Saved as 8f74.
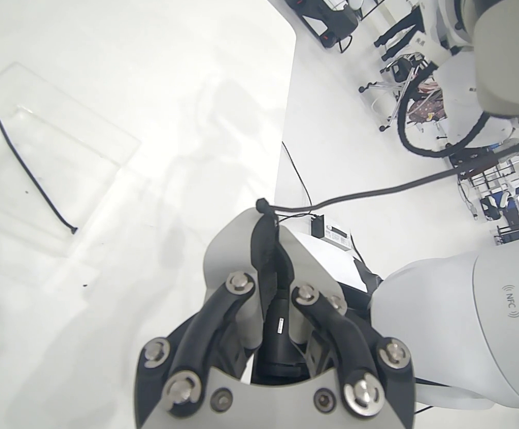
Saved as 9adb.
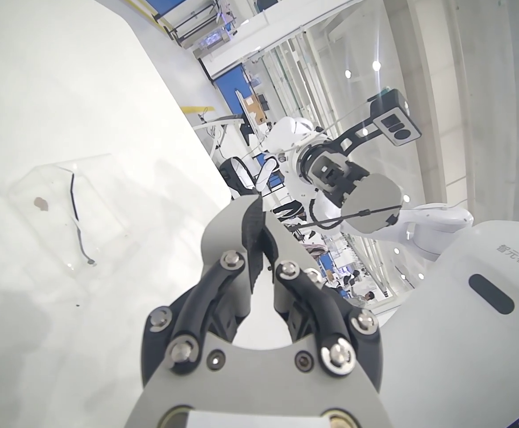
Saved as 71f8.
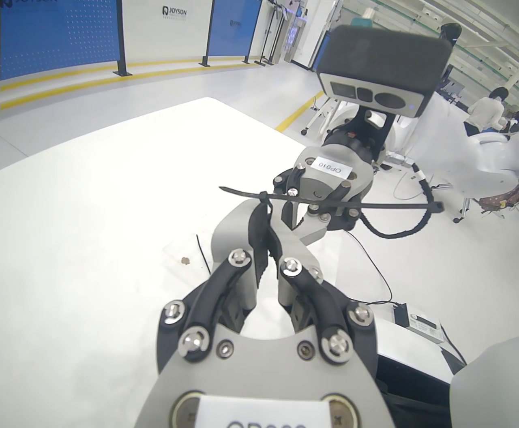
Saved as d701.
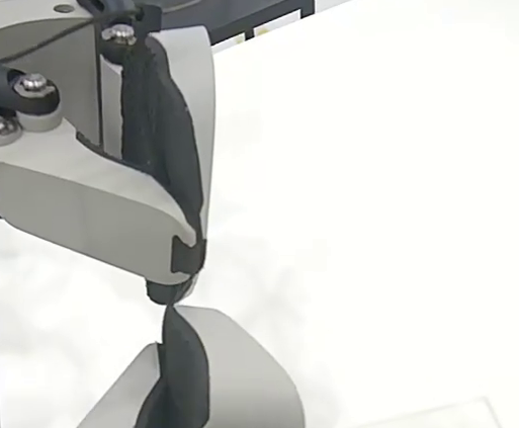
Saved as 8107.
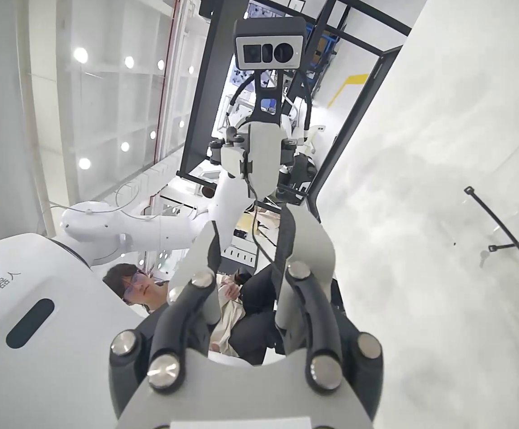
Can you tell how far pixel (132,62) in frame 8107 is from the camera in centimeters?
~255.9 cm
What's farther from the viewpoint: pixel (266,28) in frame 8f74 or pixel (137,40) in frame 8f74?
pixel (266,28) in frame 8f74
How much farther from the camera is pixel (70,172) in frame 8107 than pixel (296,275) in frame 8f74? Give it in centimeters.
213.3 cm
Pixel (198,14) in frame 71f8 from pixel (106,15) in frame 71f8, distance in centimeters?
~129.0 cm
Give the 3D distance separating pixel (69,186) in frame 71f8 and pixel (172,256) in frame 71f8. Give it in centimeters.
~21.0 cm
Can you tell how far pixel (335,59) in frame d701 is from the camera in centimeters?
~45.6 cm
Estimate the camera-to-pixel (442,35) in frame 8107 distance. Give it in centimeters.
~28.1 cm
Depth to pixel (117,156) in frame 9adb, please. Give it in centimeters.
~30.2 cm
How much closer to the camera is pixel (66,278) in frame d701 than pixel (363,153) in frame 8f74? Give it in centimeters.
180.2 cm
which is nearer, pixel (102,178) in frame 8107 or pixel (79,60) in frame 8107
pixel (79,60) in frame 8107
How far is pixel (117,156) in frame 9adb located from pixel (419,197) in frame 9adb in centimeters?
~617.0 cm
